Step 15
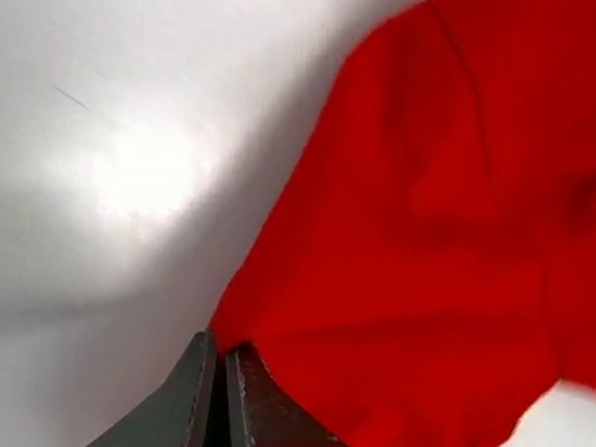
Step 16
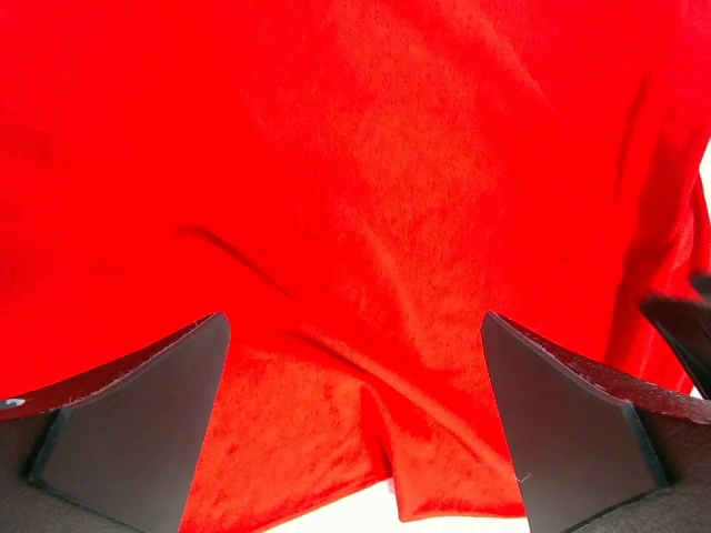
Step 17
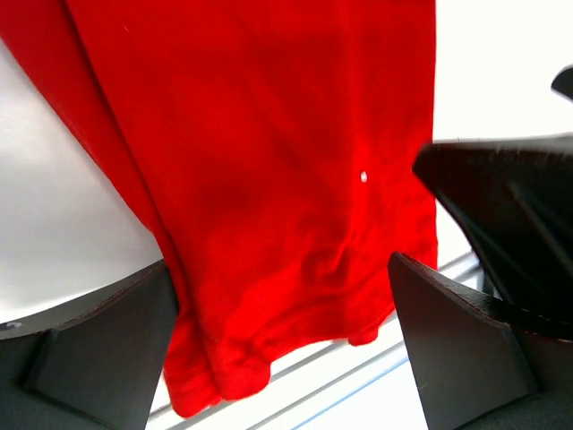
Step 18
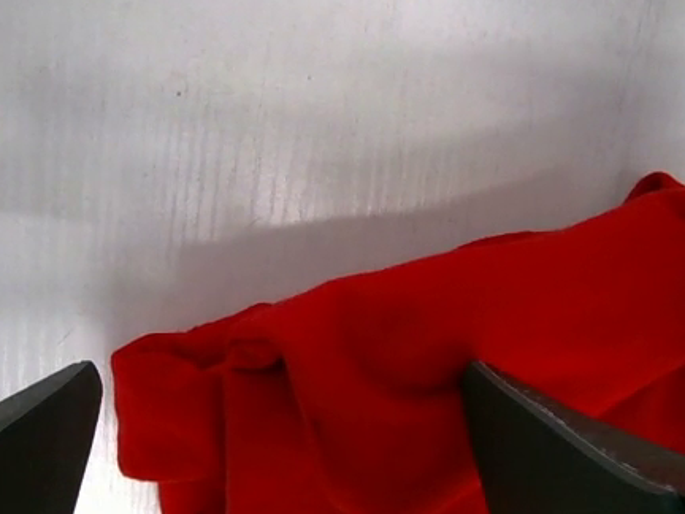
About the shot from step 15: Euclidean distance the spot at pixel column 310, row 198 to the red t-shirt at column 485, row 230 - 6.5 cm
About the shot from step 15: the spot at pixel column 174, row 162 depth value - 16.0 cm
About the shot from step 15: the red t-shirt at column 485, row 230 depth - 20.8 cm
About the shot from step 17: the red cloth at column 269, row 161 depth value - 15.6 cm
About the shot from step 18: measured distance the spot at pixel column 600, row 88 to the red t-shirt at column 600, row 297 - 9.2 cm
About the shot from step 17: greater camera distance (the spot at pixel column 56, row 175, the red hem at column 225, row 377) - the red hem at column 225, row 377
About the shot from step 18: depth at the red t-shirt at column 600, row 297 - 16.5 cm
